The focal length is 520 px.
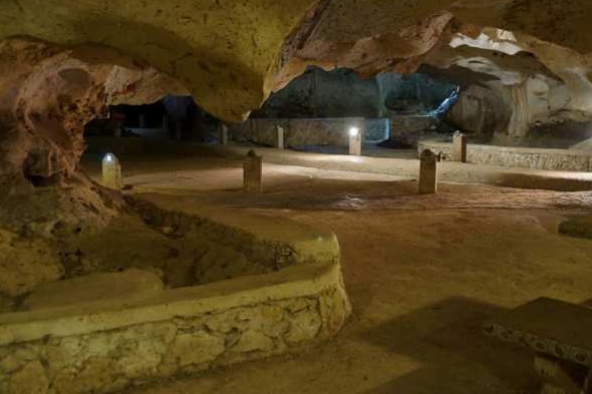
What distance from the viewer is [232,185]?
11654 mm

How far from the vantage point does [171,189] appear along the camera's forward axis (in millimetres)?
11106

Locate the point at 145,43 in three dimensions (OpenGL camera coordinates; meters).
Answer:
(-1.31, 1.35, -4.60)

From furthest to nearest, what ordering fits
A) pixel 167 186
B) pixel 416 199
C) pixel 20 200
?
pixel 167 186, pixel 416 199, pixel 20 200

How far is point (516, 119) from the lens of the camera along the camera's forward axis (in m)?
18.2

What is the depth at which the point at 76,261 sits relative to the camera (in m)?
4.87

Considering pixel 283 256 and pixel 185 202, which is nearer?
pixel 283 256

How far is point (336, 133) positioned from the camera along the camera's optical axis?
862 inches

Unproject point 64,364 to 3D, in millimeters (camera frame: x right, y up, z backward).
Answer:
(-1308, -952, -3092)

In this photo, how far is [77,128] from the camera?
22.9ft

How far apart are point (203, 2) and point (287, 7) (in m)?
0.73

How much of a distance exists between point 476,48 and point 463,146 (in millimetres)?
3270

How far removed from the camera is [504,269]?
16.8 feet

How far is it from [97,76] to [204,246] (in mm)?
3075

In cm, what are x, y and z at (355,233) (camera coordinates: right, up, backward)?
(77, -46, -656)

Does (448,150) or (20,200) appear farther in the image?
(448,150)

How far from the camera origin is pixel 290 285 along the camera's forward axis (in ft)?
11.6

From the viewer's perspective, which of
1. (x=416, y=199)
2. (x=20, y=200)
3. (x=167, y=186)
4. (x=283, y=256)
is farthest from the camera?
(x=167, y=186)

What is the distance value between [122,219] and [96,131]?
19.3m

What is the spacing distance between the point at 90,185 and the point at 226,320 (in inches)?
143

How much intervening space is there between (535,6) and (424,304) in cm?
469

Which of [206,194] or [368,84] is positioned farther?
[368,84]

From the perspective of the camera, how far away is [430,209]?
7.98 metres
